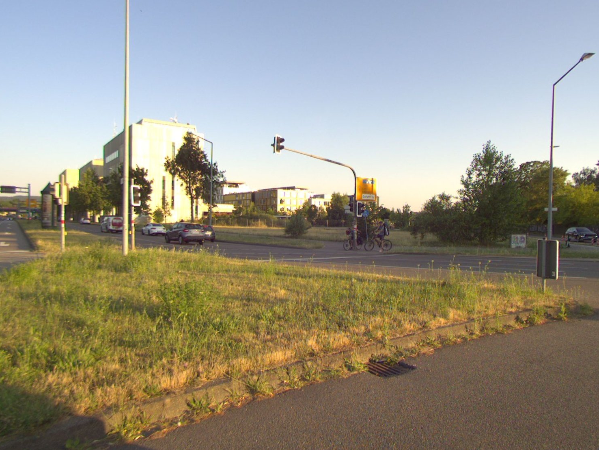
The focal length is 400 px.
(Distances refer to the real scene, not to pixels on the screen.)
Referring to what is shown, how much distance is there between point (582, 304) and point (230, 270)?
25.0 ft

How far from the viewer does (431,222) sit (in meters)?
31.1

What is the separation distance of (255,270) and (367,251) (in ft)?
49.3

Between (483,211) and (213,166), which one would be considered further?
(213,166)

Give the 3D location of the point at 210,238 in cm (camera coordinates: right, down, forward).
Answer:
(-765, 114, 3471)

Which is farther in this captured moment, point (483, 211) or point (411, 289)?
point (483, 211)

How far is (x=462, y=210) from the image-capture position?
30870 mm

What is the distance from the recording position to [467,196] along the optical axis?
3128 cm

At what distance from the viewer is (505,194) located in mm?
29336

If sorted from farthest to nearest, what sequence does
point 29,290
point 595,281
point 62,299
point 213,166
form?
point 213,166 > point 595,281 > point 29,290 > point 62,299

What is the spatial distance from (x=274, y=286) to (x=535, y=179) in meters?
83.5

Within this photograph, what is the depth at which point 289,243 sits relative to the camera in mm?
29263

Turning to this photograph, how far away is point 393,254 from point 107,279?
16.1 m

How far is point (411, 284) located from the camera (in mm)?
8303

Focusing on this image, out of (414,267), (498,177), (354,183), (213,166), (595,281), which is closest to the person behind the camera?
(595,281)

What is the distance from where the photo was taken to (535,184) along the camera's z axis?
253 ft

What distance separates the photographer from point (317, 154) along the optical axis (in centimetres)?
2414

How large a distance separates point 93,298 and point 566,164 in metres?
87.9

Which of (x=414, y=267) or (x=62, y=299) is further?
(x=414, y=267)

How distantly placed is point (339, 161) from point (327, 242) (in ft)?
29.8

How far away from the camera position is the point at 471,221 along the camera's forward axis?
3057 cm

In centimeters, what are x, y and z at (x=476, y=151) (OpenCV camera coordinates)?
(1385, -554, 3130)

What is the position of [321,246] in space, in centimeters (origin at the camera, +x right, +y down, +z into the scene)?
(160, 148, 2868)
